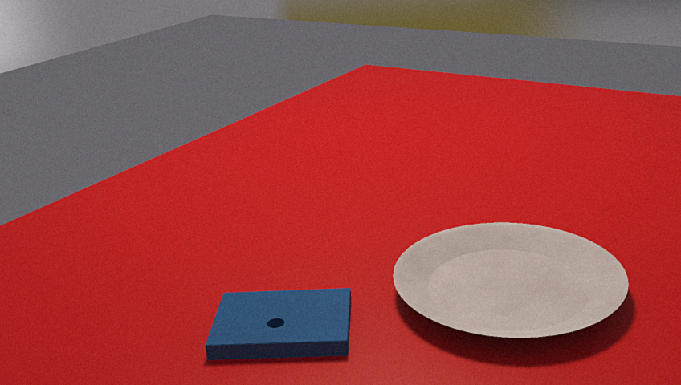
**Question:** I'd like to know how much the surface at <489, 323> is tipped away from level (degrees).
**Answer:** 1

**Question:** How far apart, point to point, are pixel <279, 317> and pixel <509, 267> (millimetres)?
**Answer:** 183

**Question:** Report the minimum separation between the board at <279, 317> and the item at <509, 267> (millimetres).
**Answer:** 32

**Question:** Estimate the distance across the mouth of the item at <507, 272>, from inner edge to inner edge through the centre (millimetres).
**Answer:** 162

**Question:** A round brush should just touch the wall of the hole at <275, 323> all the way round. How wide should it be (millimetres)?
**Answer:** 12

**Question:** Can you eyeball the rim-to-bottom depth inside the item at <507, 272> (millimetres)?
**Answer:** 12

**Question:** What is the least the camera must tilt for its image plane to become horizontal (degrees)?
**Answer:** 67

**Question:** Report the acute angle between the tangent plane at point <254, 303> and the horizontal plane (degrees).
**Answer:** 0

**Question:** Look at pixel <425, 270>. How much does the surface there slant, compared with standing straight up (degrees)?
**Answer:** 64

